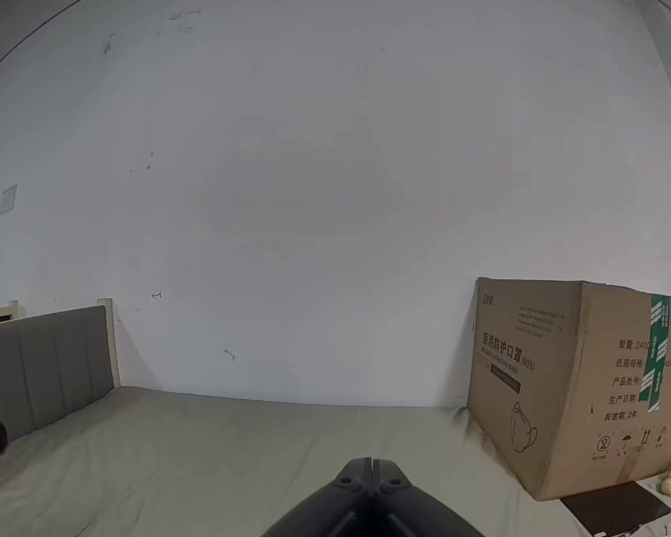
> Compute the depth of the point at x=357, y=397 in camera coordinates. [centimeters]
110.2
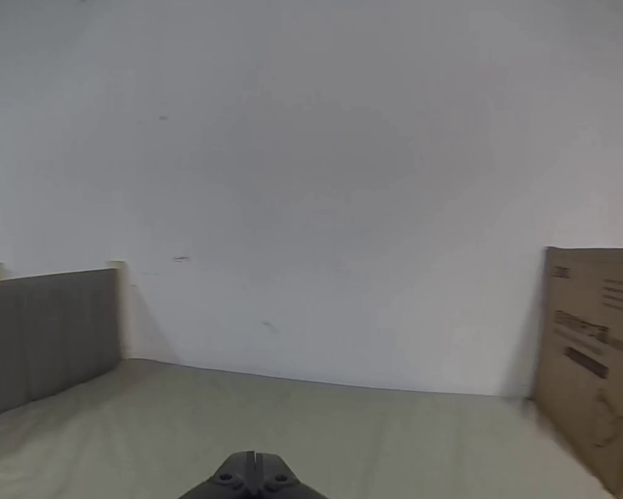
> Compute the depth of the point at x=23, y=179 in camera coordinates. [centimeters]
135.4
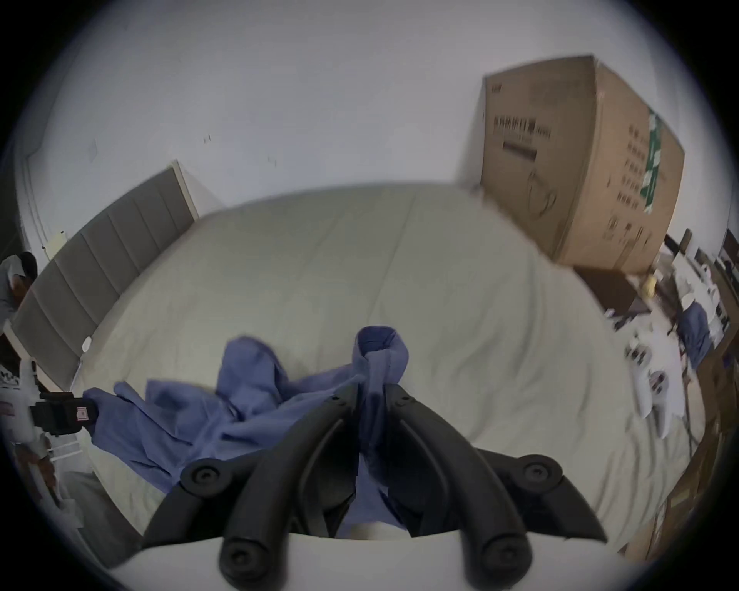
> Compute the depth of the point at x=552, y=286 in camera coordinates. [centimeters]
34.2
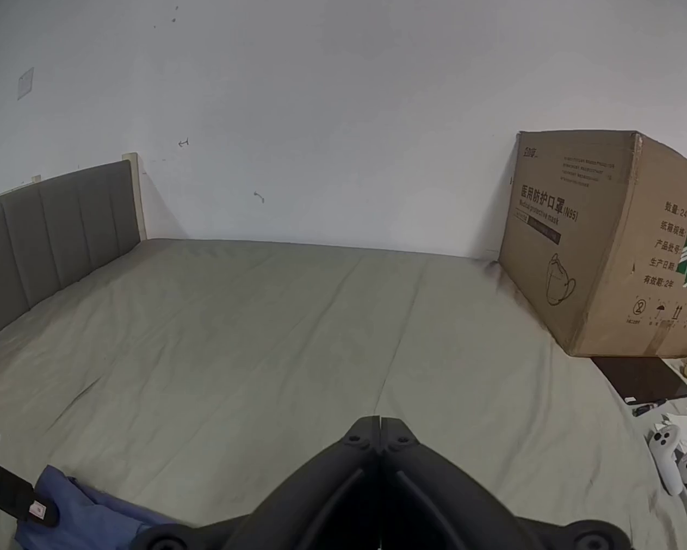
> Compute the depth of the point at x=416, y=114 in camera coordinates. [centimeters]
94.4
